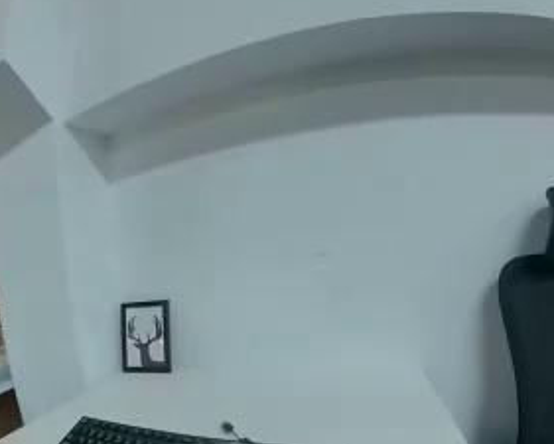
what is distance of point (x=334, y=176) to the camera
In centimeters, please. 70.1
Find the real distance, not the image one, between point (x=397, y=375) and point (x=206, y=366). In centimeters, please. 47.7
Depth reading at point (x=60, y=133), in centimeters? 66.5
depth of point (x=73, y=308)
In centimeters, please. 59.8
